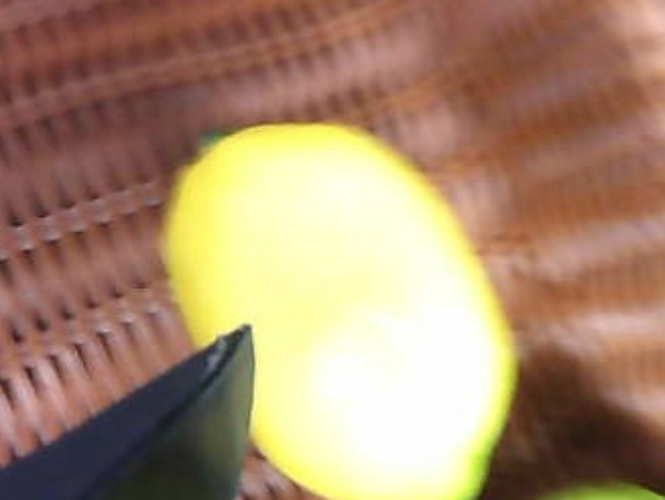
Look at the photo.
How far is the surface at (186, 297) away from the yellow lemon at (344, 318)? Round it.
0.03 metres

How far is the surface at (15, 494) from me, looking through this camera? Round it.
0.09 metres

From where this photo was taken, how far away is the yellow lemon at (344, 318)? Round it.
0.16 metres

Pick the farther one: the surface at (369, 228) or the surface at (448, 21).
the surface at (448, 21)

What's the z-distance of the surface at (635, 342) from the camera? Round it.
0.20 metres

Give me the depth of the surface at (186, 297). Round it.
0.18 metres

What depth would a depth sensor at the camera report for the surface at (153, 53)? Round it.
0.22 metres

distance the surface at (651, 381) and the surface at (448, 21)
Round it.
0.10 metres

